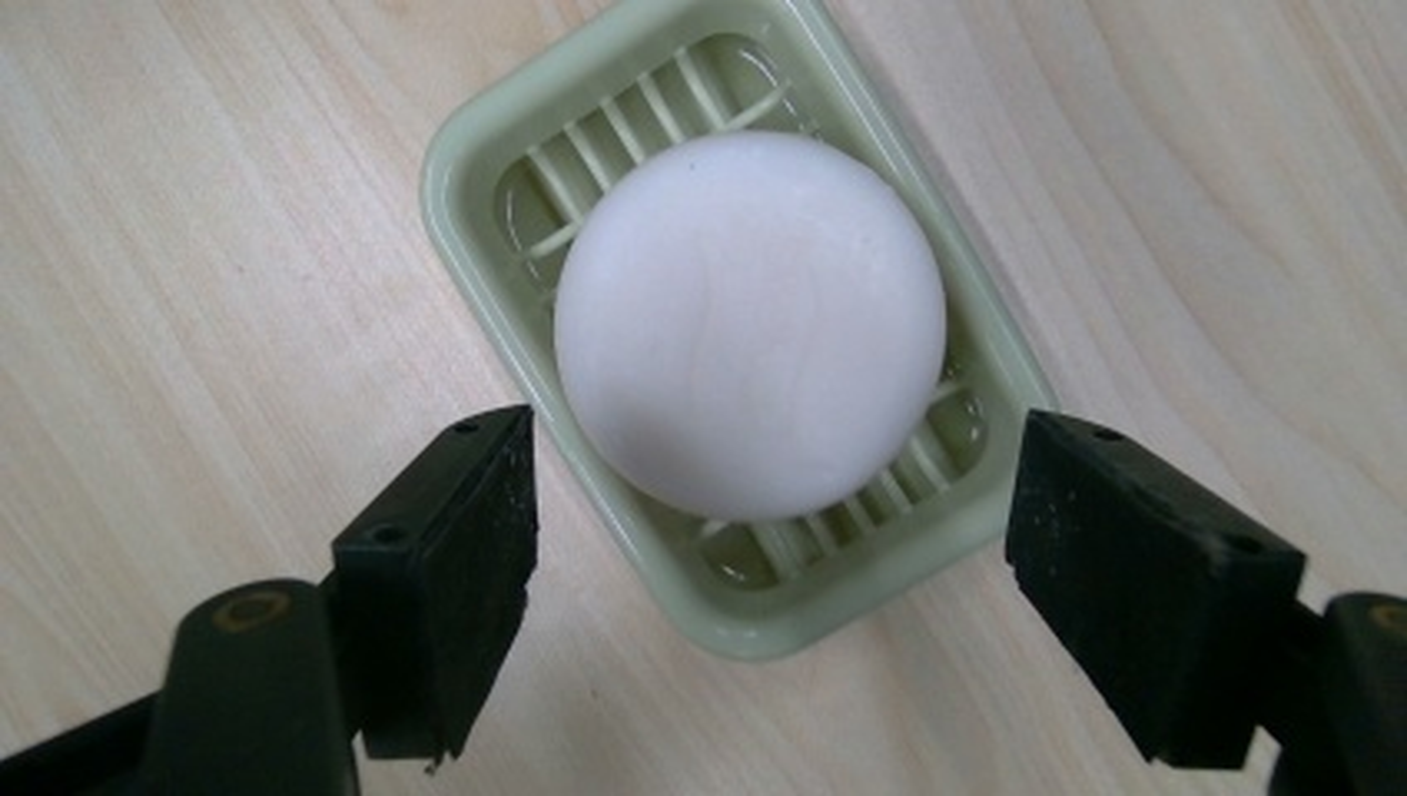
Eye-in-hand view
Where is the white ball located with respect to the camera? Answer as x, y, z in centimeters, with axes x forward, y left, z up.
11.3, -0.7, 1.6
